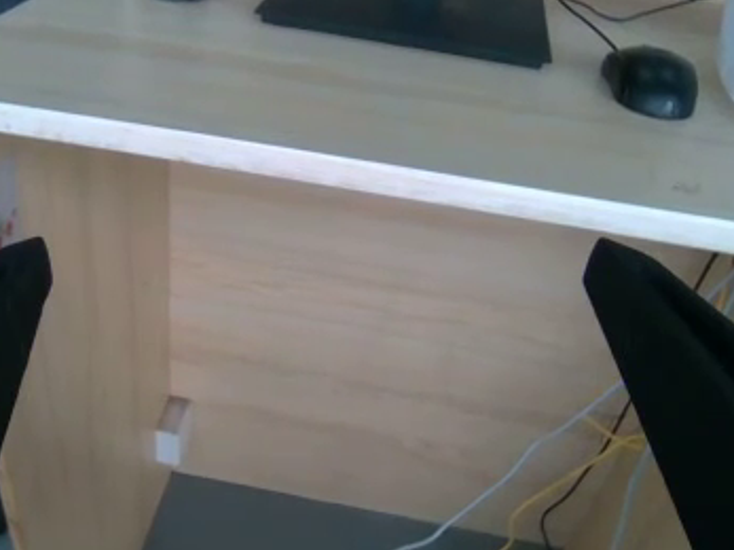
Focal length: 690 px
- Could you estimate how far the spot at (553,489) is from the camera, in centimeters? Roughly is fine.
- Approximately 113 centimeters.
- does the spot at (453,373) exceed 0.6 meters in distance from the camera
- Yes.
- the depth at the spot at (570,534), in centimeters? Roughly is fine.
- Approximately 117 centimeters.
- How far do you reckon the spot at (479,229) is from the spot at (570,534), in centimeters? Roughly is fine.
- Approximately 59 centimeters.
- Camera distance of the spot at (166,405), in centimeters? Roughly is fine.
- Approximately 108 centimeters.
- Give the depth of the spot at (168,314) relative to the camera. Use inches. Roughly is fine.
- Approximately 39 inches.
